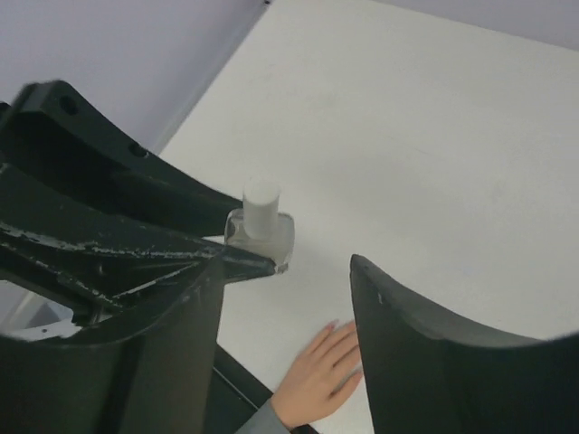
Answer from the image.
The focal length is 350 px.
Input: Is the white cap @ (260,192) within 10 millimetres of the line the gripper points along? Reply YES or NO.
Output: NO
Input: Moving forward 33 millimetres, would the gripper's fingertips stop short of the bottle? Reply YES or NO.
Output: NO
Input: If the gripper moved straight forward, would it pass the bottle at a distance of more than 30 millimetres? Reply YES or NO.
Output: NO
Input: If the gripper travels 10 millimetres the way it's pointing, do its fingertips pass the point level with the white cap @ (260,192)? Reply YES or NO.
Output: NO
